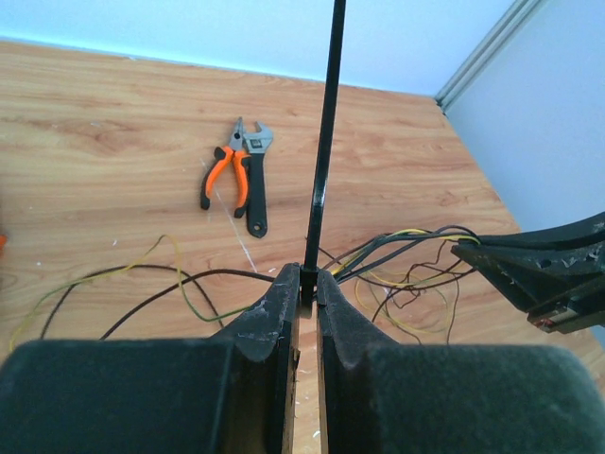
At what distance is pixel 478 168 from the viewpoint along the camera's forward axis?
75.0 cm

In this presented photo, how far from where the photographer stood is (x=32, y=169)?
371mm

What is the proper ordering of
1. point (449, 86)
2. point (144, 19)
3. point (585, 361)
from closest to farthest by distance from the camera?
1. point (144, 19)
2. point (585, 361)
3. point (449, 86)

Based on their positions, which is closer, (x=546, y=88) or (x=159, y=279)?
(x=159, y=279)

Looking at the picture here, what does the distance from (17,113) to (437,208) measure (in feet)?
1.914

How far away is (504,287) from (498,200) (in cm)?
46.2

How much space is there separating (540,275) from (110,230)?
39.2cm

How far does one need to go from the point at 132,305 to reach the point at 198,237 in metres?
0.099

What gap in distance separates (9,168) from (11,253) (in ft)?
0.318

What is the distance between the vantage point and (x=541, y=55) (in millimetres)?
700

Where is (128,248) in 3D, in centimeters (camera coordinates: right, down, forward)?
(-18.1, 1.8, 36.8)

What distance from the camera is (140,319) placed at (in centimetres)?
33.8

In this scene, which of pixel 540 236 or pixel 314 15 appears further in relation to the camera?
pixel 314 15

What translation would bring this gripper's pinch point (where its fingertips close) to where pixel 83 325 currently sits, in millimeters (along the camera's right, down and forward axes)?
(-194, 64, 167)

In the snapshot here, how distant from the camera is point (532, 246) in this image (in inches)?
11.21

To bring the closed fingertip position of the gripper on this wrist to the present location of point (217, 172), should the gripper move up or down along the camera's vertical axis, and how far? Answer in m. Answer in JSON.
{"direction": "up", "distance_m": 0.088}

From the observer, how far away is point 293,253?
1.472ft

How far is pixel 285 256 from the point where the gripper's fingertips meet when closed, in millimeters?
294

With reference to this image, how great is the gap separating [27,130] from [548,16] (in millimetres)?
859

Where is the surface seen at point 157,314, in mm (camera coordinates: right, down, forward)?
(-142, 79, 347)

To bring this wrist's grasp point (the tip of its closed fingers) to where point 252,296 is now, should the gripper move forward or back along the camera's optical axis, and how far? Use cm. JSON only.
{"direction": "forward", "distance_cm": 24.7}

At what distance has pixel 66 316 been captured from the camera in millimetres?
315

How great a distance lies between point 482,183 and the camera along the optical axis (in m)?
0.724

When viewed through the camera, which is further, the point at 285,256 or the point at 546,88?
the point at 546,88

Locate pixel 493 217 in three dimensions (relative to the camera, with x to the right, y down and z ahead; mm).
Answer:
(343, -25, 678)

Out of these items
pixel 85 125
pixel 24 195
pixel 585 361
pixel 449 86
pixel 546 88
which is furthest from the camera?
pixel 449 86

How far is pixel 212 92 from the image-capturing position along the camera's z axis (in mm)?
544
